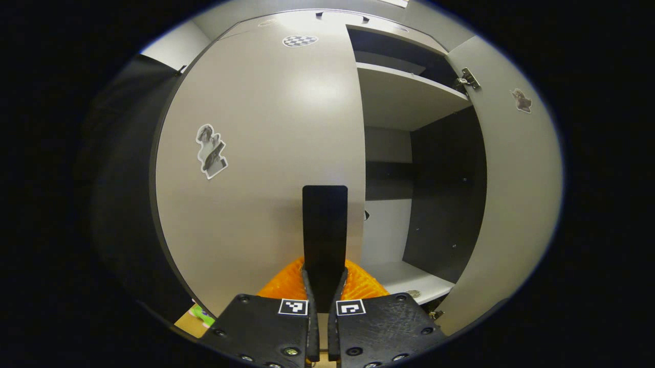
Prompt: please estimate depth for the spot at pixel (460, 169)
Answer in a sentence.
Response: The range from the camera to the spot at pixel (460, 169) is 10.2 inches.

Prompt: Estimate the distance that separates the spot at pixel (343, 193) and the spot at pixel (200, 162). Answer in a sentence.
Response: Measured point to point, the spot at pixel (343, 193) and the spot at pixel (200, 162) are 6.0 inches apart.

Prompt: what is distance of the spot at pixel (200, 162) to the camera
Answer in a sentence.
Response: From the viewpoint of this photo, the spot at pixel (200, 162) is 5.4 inches away.

